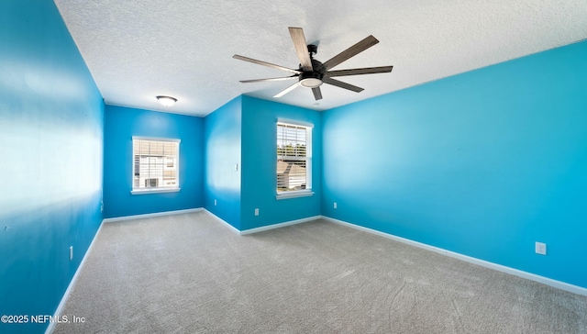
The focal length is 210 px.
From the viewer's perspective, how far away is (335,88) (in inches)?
138

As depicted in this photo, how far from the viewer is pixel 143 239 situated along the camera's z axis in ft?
11.5

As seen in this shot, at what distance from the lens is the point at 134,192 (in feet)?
15.7

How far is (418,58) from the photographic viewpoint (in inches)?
99.7

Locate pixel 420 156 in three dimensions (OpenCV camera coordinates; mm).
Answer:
(2014, -167, 3352)

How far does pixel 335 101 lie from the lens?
4.25 m

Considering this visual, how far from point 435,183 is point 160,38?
396 cm

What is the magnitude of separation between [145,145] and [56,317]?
4052 millimetres

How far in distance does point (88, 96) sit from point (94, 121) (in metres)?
0.55

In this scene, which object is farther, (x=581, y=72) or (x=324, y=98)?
(x=324, y=98)

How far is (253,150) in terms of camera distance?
13.1ft

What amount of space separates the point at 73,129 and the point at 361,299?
3.43 metres

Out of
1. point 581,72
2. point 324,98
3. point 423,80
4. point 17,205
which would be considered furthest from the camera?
point 324,98

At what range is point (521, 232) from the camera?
2.47 meters

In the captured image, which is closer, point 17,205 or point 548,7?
point 17,205

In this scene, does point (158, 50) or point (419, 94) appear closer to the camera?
point (158, 50)

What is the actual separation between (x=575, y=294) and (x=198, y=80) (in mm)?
5100

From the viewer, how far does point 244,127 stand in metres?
3.88

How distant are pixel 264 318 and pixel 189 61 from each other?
288 centimetres

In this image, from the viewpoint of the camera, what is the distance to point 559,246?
7.35ft

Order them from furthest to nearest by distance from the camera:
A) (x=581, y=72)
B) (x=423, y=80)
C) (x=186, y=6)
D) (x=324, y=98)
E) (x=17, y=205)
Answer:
(x=324, y=98), (x=423, y=80), (x=581, y=72), (x=186, y=6), (x=17, y=205)

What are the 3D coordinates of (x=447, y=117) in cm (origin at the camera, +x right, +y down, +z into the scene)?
(224, -71, 308)

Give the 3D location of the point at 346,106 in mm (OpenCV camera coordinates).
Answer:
(1115, -1270, 4469)
